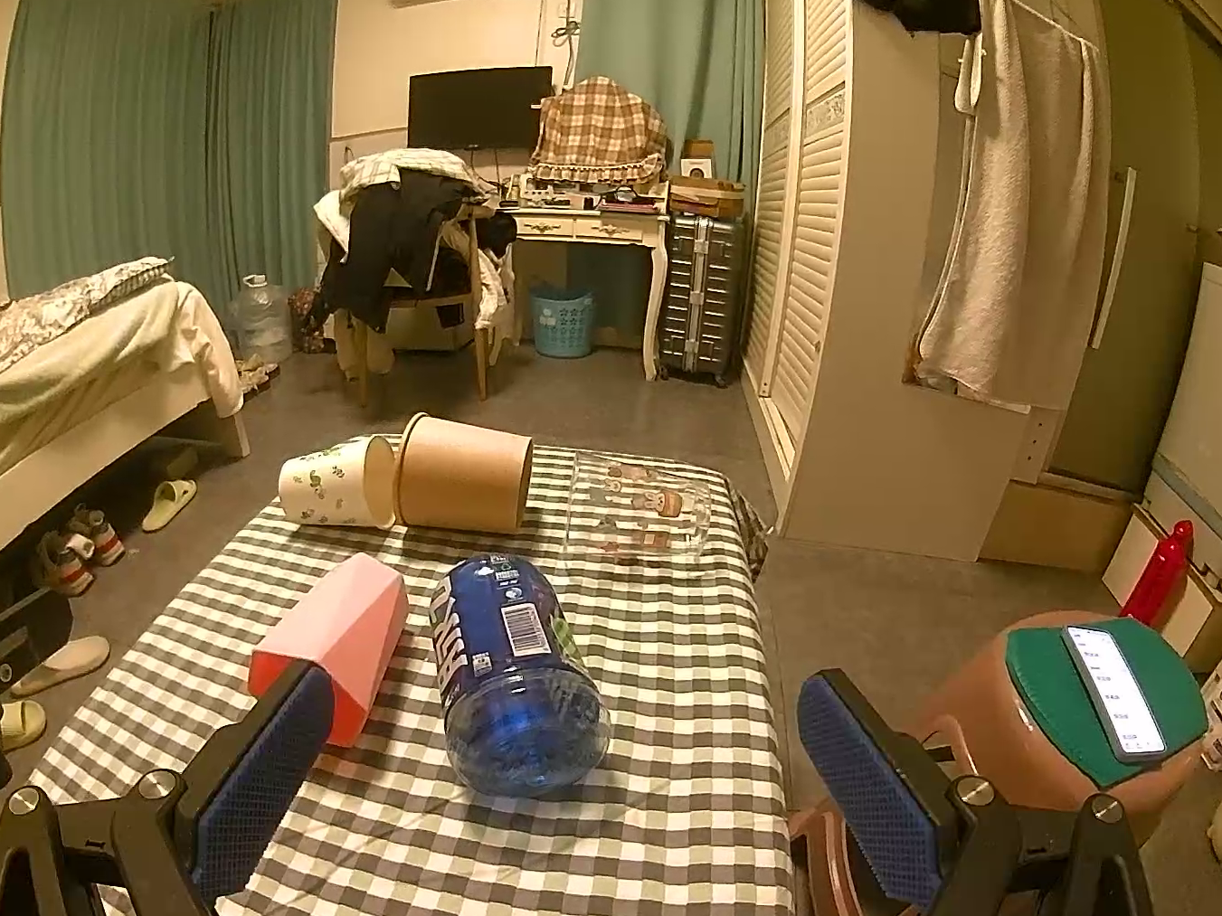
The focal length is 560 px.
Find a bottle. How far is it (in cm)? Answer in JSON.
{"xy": [525, 722], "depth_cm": 21.2}
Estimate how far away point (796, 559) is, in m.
1.271
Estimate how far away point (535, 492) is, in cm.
47.3
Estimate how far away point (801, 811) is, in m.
0.686
